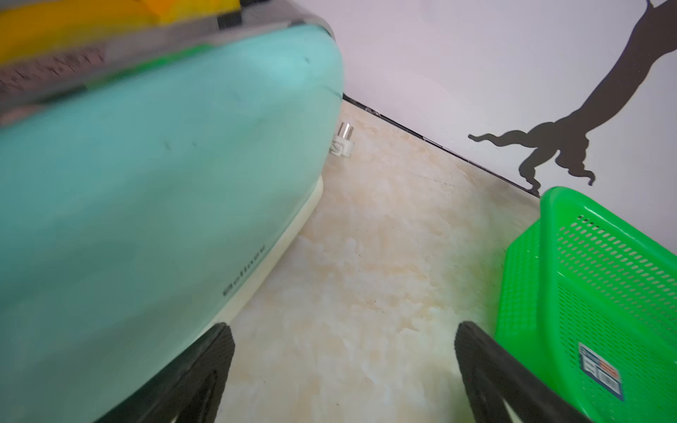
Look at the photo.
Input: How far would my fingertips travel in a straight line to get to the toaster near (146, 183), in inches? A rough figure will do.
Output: 3
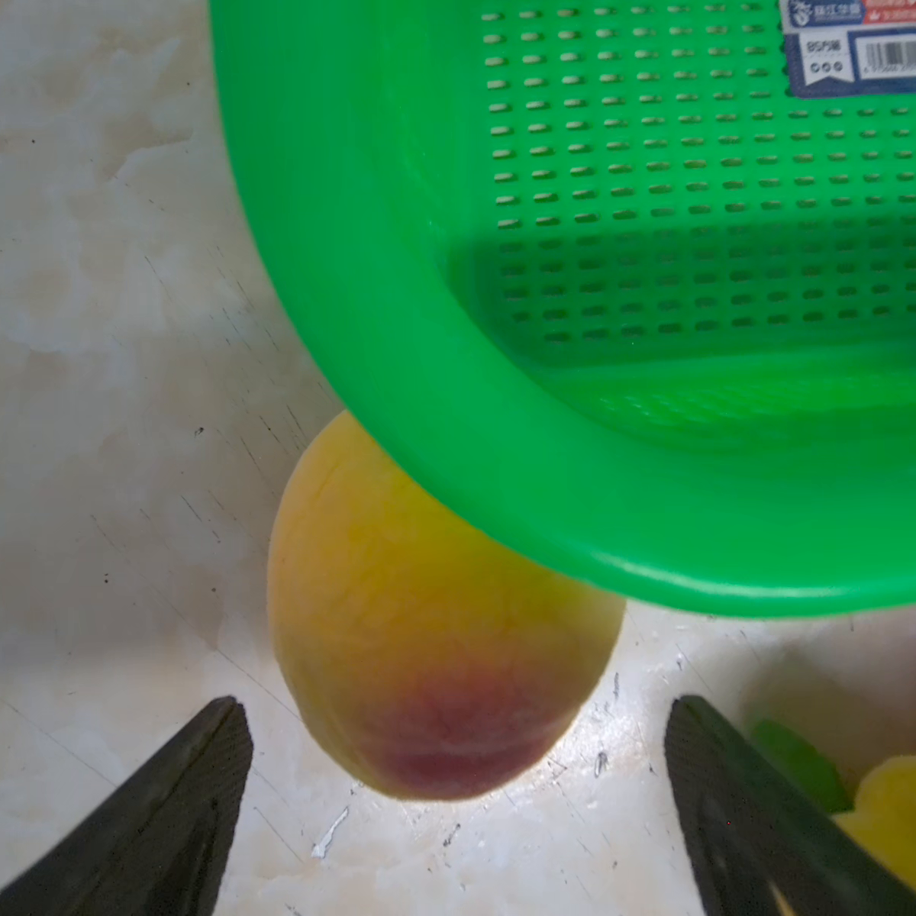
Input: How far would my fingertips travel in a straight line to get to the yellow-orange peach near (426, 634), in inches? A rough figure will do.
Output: 1
